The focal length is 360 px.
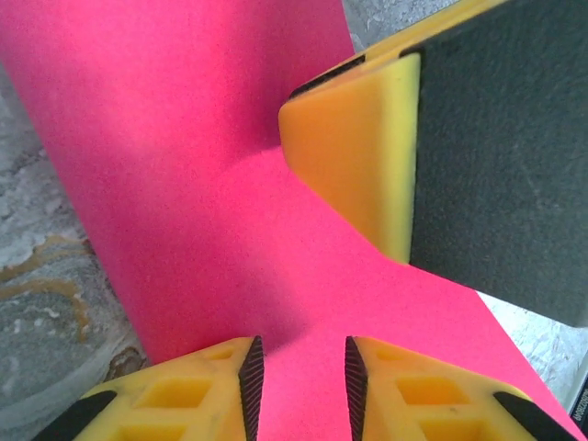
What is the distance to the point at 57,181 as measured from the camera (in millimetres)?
65

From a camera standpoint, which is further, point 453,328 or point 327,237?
point 453,328

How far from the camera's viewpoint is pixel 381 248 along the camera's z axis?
0.066m

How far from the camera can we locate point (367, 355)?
0.077 metres

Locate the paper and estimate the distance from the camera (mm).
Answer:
(185, 138), 76 mm

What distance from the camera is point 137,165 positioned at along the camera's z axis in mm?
71

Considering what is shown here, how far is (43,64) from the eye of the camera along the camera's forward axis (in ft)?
0.198

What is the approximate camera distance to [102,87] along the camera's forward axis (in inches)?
2.59

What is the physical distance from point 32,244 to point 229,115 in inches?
1.82

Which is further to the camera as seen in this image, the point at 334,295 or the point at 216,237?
the point at 334,295

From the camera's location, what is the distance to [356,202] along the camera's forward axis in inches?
2.63

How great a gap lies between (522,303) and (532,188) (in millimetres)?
22

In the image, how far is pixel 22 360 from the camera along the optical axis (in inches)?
2.53

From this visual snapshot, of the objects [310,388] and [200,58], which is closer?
[200,58]

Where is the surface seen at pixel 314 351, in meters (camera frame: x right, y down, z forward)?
(0.005, 0.040, 0.109)

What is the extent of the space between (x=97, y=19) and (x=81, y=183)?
1.16 inches

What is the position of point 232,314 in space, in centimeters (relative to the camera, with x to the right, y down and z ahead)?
(-1.6, 2.3, 8.9)

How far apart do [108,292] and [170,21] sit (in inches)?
2.19
